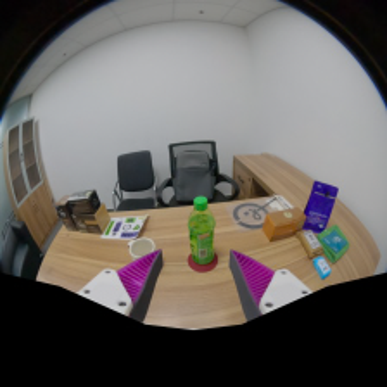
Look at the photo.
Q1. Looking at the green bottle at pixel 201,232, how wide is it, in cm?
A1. 5 centimeters.

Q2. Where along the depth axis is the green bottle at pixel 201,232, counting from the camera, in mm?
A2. 319 millimeters.

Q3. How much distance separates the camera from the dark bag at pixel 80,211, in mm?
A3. 455 millimeters.

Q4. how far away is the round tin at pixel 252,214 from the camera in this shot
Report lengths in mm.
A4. 565 millimeters.

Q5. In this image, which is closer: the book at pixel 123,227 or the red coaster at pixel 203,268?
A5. The red coaster.

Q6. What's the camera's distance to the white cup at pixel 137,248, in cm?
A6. 38 centimeters.

